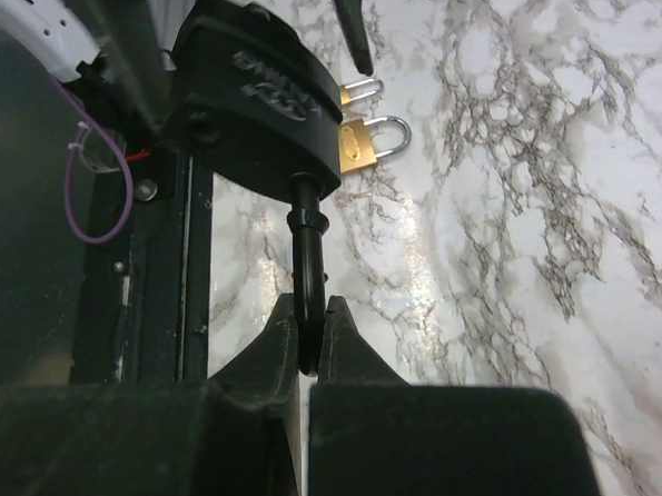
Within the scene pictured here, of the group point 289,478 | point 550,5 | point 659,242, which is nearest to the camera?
point 289,478

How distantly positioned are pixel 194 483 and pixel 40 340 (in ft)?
1.915

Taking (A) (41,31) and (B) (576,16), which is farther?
(B) (576,16)

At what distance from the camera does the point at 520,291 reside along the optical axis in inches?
17.73

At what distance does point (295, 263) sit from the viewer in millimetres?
125

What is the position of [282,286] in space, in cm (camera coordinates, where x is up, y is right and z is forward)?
(-4.3, -5.5, 49.0)

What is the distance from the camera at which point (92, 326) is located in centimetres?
50.4

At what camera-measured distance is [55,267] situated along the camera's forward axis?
0.540 m

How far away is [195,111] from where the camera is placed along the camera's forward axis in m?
0.120

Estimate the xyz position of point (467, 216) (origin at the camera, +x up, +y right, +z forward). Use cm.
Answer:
(3.5, 15.3, 48.6)

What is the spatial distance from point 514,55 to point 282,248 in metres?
0.384

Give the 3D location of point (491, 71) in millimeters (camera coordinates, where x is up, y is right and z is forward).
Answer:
(223, 203, 547)

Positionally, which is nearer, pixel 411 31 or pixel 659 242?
pixel 659 242

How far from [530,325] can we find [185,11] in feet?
2.140

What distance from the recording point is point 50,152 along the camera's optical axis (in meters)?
0.604

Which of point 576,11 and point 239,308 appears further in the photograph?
point 576,11

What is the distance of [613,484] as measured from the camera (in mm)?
381

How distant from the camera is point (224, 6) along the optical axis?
0.130 meters

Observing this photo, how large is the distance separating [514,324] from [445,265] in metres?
0.091

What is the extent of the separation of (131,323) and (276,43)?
445mm

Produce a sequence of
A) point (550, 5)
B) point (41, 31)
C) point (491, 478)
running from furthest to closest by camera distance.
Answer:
point (550, 5) > point (41, 31) > point (491, 478)

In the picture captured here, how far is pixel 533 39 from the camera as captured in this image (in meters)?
0.554

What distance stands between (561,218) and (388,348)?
0.235m
